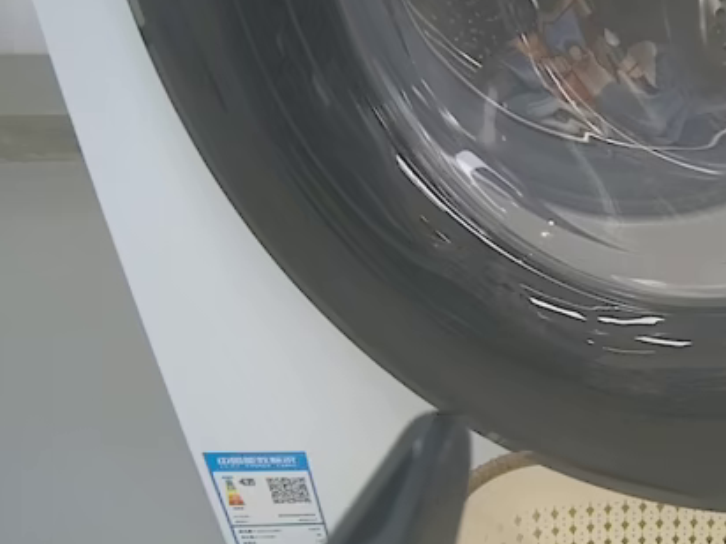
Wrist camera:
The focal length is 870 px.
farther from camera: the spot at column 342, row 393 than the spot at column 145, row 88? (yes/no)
Yes
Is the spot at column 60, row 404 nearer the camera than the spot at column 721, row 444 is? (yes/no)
No
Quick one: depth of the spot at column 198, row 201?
The distance between the camera and the spot at column 198, row 201 comes out to 51.1 cm.
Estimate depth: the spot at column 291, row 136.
The camera depth at the spot at column 291, row 136 is 45.1 cm.
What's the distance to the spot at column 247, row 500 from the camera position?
The distance from the camera to the spot at column 247, row 500 is 63.6 cm.
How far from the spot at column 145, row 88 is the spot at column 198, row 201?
The straight-line distance between the spot at column 198, row 201 and the spot at column 145, row 88 is 6.4 cm.
